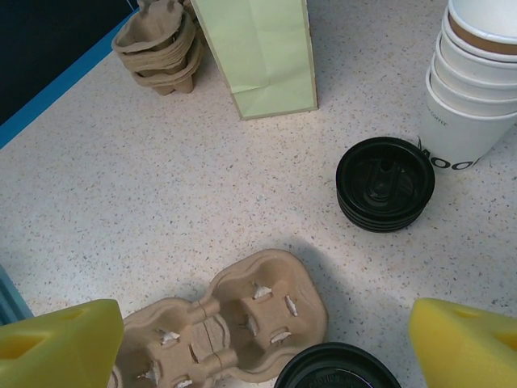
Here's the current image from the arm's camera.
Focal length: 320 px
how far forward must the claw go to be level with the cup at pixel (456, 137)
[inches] about 8.3 in
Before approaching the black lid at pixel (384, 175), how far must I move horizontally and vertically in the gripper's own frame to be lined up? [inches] right by 4.9 in, down by 1.9 in
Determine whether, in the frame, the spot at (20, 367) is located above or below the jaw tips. below
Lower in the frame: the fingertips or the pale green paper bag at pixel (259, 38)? the fingertips
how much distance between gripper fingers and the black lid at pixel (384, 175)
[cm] about 26.4 cm
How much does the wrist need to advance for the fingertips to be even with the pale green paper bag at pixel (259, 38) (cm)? about 30.8 cm
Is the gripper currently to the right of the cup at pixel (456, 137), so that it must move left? no
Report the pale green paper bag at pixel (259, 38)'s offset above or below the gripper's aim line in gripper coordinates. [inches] up by 3.0 in
